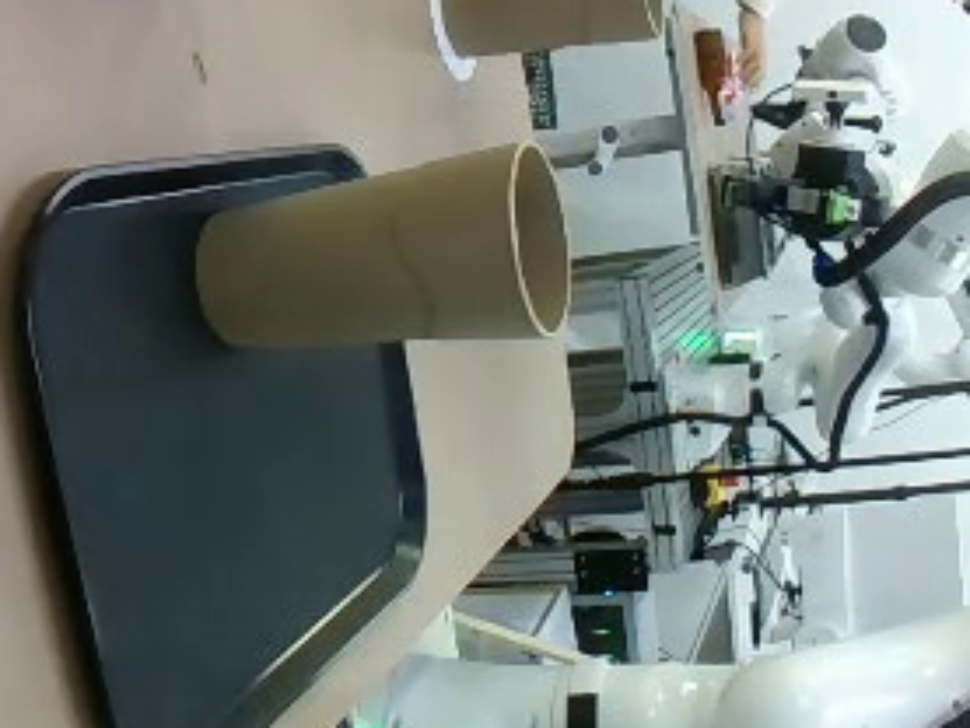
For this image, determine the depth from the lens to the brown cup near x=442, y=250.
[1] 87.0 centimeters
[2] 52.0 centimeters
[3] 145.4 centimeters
2
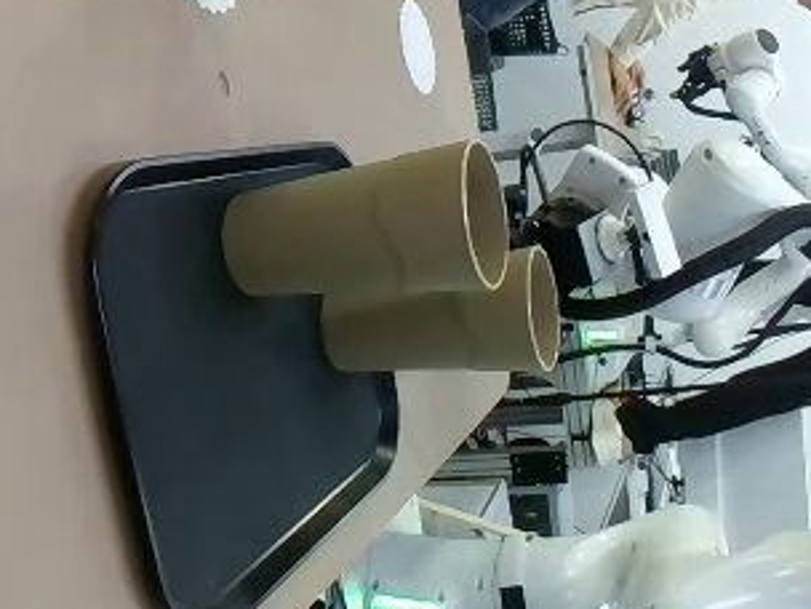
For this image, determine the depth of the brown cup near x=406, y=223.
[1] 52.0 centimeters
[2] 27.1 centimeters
1
